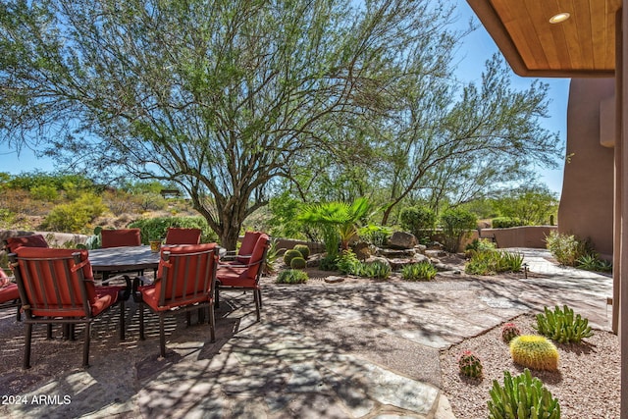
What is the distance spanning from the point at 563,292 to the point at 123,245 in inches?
270

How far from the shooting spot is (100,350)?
303cm

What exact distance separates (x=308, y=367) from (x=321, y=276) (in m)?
4.22

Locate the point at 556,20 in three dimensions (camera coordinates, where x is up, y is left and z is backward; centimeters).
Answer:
(171, -220, -298)

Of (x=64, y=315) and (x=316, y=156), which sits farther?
(x=316, y=156)

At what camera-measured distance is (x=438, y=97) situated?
9.80m

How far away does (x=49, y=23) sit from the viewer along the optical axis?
16.0 ft

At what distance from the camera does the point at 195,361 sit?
2781mm

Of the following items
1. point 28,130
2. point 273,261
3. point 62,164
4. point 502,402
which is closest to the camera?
point 502,402

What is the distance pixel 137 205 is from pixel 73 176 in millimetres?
13277

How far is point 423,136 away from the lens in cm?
1052

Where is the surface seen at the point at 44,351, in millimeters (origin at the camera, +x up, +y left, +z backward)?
(-1301, 2463, -3012)

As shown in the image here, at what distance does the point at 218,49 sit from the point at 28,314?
418 centimetres

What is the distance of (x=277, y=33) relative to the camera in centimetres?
537

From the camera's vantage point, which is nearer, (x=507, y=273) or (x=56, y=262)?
(x=56, y=262)

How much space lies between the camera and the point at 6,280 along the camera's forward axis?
363 centimetres

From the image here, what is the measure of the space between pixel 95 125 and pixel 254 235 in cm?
336

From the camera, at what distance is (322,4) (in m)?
5.45

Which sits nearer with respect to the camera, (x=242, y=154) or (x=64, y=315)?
(x=64, y=315)

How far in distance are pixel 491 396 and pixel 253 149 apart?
473 cm

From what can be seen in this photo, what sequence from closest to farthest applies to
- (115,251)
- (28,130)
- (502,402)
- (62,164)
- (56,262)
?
(502,402) < (56,262) < (115,251) < (28,130) < (62,164)

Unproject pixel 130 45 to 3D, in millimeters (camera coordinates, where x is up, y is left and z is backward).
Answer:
(2608, 2928, -5242)

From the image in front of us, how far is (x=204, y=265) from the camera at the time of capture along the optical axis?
318cm
